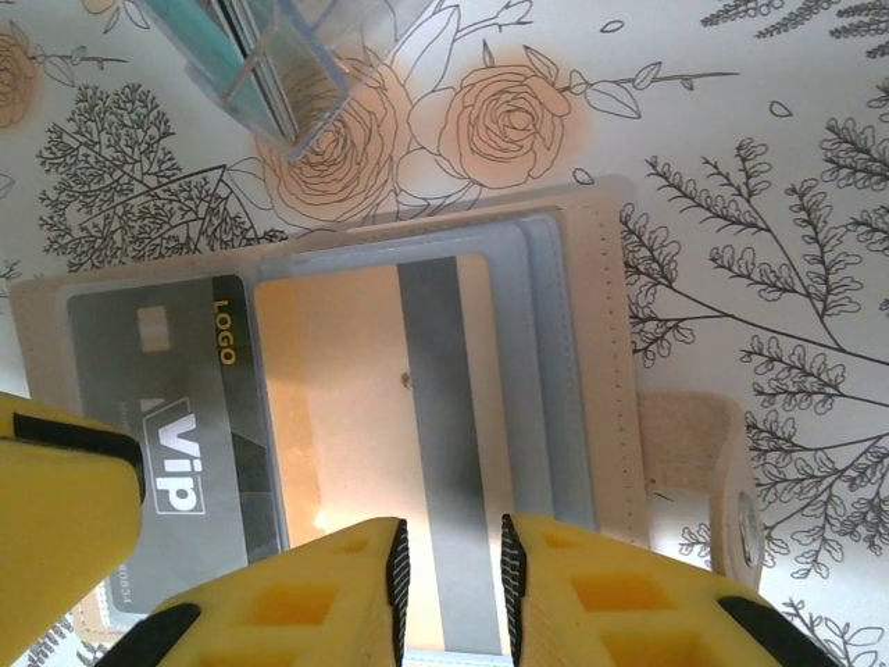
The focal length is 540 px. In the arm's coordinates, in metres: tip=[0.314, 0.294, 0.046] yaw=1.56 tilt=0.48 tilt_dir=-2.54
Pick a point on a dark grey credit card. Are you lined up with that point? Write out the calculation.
Dark grey credit card: pixel (161, 350)
Where the gripper would land: (483, 497)
Offset right in the image ≈ -0.080 m
Offset up in the image ≈ 0.031 m
Image right, in the arm's axes = (cos(yaw), sin(yaw)) = (cos(1.56), sin(1.56)) = (0.011, 1.000)
Image up, in the arm's axes = (-sin(yaw), cos(yaw)) = (-1.000, 0.011)
Move = offset right × image right + offset up × image up = -0.080 × (0.011, 1.000) + 0.031 × (-1.000, 0.011) = (-0.032, -0.080) m
Target = tip + move = (0.314, 0.294) + (-0.032, -0.080) = (0.282, 0.214) m
Distance to move = √((-0.032)² + (-0.080)²) = 0.086 m
Lined up (within 0.02 m)? 0.086 ≥ 0.02, so no
